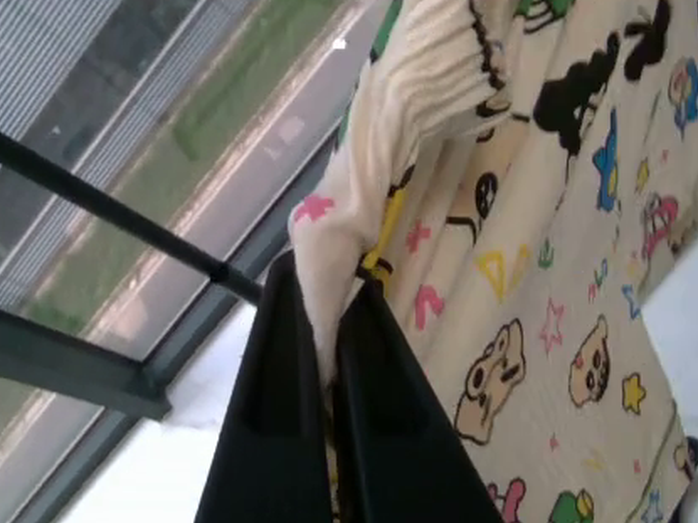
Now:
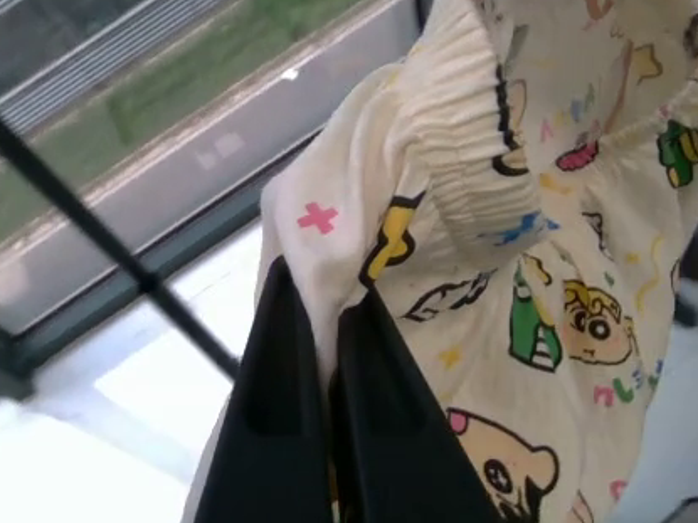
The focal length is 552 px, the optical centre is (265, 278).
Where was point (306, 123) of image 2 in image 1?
hidden
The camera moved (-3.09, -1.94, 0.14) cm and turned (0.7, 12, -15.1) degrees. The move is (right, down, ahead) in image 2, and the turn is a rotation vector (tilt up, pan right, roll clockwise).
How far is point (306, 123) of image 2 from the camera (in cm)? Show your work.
In image 1: hidden, so can't triangulate
Depth by eye ≈ 177.6 cm
